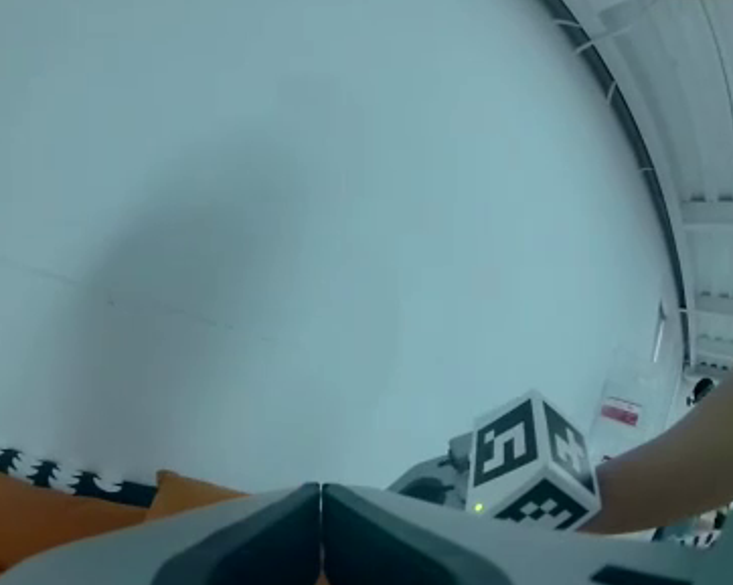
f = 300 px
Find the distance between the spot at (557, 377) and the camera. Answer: roughly 38 inches
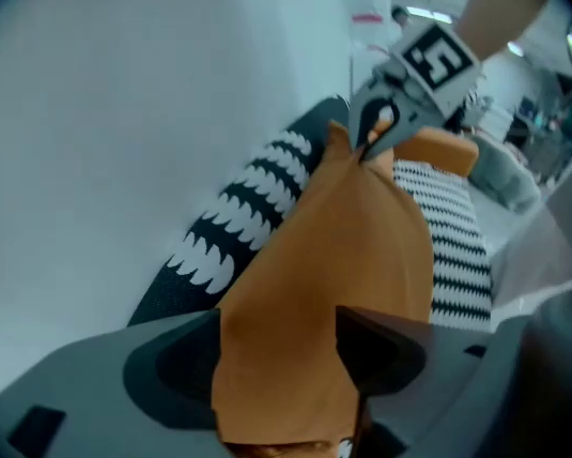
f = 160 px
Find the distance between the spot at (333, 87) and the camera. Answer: roughly 20 inches
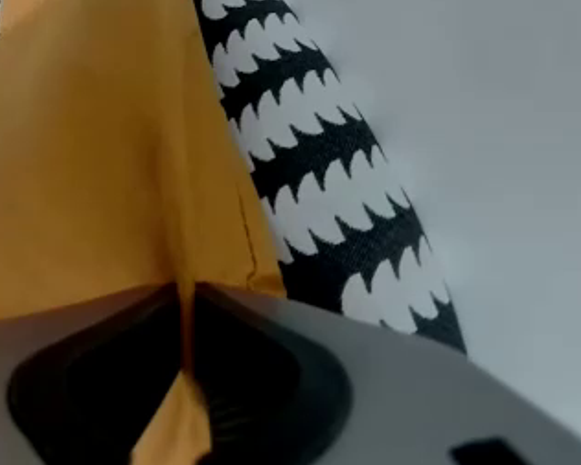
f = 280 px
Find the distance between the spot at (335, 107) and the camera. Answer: roughly 7 inches
